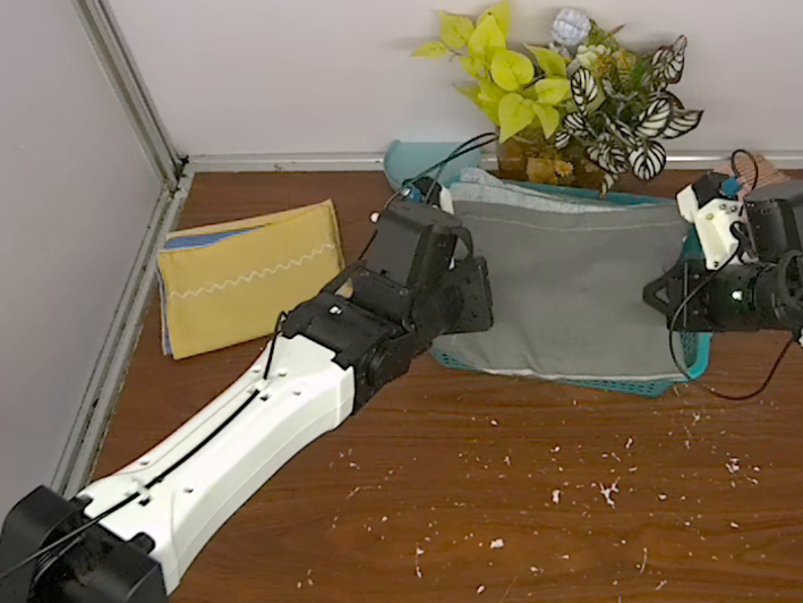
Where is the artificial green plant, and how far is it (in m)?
(586, 107), 0.942 m
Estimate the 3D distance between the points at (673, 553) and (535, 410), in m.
0.22
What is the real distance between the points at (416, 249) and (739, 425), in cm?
51.5
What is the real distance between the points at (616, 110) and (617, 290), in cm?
23.4
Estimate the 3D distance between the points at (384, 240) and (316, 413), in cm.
14.3
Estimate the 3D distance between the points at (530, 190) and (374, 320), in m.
0.35
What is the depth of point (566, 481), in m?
0.91
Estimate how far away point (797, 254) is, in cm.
63.1
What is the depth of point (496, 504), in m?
0.90
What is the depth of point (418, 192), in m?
0.74
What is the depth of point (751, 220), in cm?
65.9
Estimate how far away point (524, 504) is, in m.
0.90
